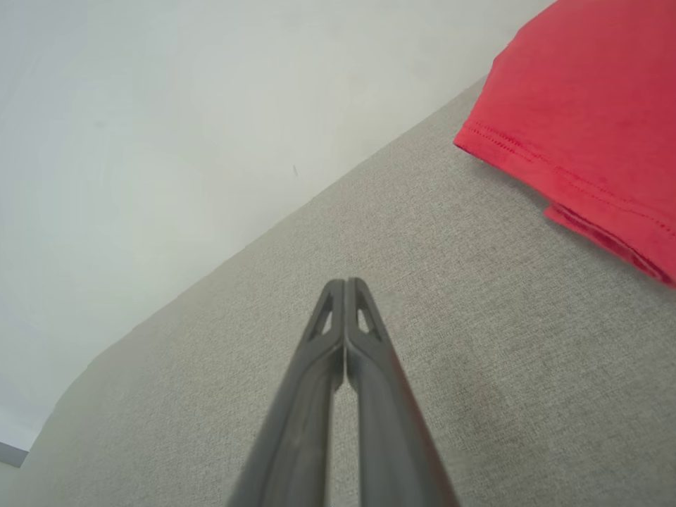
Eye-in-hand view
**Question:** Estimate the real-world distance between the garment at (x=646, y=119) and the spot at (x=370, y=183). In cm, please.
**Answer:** 25

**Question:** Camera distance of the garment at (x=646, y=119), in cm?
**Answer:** 15

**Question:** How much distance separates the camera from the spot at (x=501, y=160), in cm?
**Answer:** 21

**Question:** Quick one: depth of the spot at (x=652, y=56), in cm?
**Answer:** 16

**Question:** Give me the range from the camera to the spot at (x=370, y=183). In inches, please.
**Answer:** 15

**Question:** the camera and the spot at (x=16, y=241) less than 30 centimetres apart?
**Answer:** Nope.

